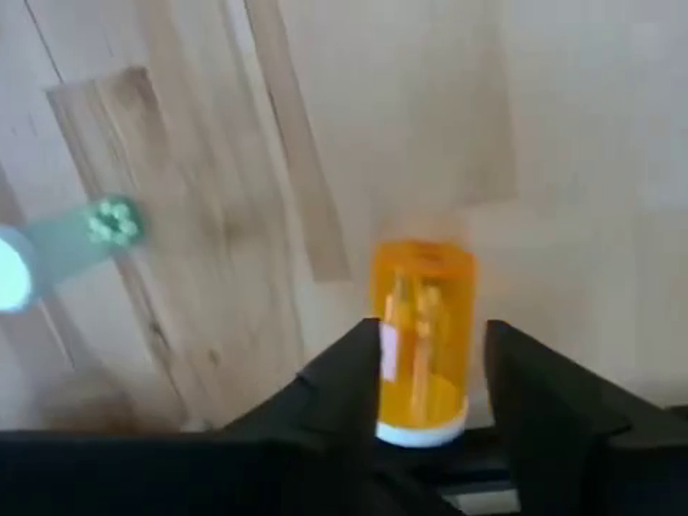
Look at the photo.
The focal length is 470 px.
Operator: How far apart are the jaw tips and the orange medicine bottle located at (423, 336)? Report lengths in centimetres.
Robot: 3.2 cm.
